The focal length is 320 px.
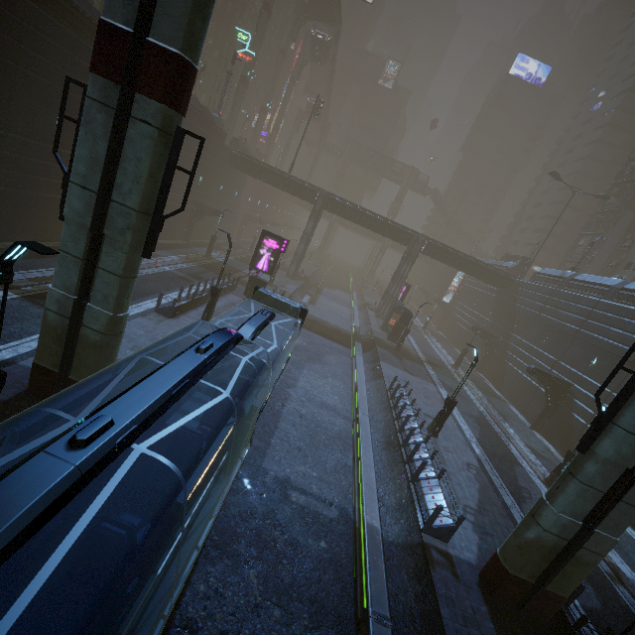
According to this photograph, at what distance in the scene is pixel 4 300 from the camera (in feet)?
21.1

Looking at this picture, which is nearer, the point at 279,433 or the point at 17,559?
the point at 17,559

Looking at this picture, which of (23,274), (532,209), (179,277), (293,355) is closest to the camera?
(23,274)

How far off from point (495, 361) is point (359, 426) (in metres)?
27.5

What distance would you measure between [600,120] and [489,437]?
7564 centimetres

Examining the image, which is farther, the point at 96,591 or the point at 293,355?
the point at 293,355

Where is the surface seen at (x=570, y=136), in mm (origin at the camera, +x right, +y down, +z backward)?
(56119, -40243, -70562)

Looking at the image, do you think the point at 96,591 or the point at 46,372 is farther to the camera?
the point at 46,372

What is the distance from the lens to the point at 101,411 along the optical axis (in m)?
3.78

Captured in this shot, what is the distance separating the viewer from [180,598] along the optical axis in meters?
7.61

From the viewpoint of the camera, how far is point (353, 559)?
34.2ft

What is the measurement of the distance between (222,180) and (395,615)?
44.3m

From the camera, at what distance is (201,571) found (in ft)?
27.2

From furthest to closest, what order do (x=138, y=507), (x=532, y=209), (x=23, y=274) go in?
(x=532, y=209) > (x=23, y=274) > (x=138, y=507)

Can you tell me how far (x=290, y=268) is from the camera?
42938 mm

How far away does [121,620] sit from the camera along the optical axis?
11.6ft

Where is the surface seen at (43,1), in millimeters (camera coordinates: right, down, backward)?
(-13649, -15723, -15797)

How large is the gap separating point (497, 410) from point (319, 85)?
227ft

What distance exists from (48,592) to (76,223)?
7927 millimetres

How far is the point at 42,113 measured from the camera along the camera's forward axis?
57.4ft

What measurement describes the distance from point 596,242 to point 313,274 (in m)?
43.0

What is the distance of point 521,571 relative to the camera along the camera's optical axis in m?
9.48

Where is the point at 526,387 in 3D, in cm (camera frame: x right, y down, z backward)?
(2008, 673, -3053)
